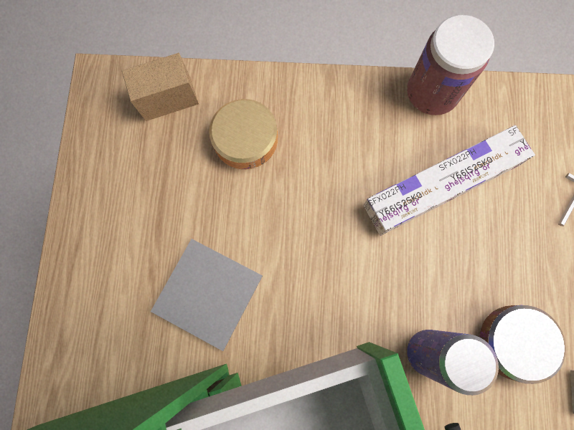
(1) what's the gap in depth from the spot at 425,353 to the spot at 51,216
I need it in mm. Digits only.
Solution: 126
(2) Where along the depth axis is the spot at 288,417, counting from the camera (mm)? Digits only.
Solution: 396
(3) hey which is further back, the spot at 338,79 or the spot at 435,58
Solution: spot at 338,79
